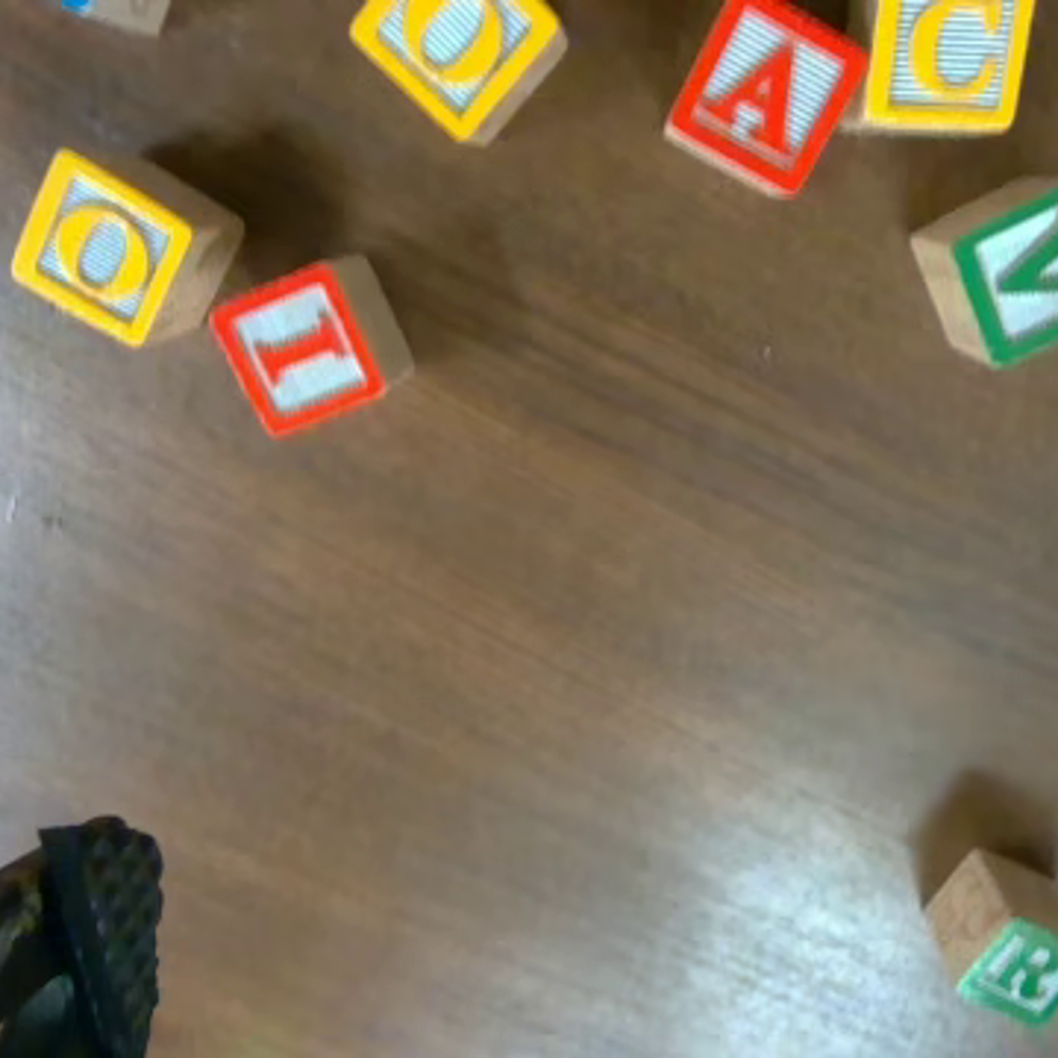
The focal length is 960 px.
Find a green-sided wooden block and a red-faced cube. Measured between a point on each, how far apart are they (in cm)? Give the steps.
Green-sided wooden block: pixel (1015, 254), depth ≈ 19.7 cm
Red-faced cube: pixel (780, 69), depth ≈ 18.6 cm
Gap across the image ≈ 6.0 cm
Depth gap = 19.7 - 18.6 = 1.1 cm
Straight-line distance = √(gap across the image² + depth gap²) = √(6.0² + 1.1²) = 6.1 cm
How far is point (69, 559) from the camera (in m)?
0.26
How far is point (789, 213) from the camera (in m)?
0.22
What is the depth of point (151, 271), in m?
0.20
